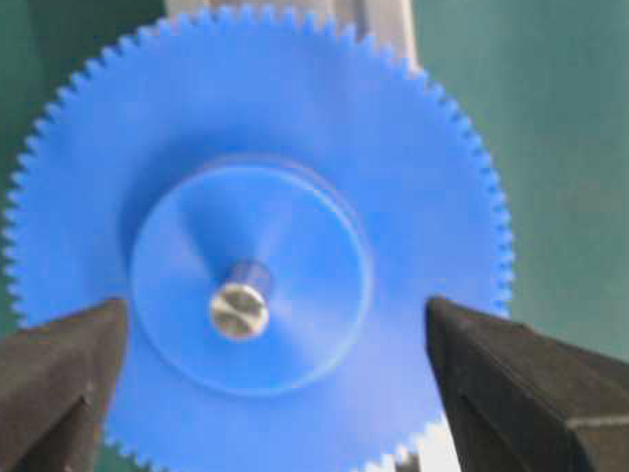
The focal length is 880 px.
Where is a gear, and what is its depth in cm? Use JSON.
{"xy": [328, 128], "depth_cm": 20.2}
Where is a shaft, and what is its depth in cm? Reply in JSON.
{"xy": [241, 308], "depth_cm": 18.8}
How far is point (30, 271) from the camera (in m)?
0.22
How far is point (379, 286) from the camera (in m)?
0.21
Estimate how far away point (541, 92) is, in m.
0.24
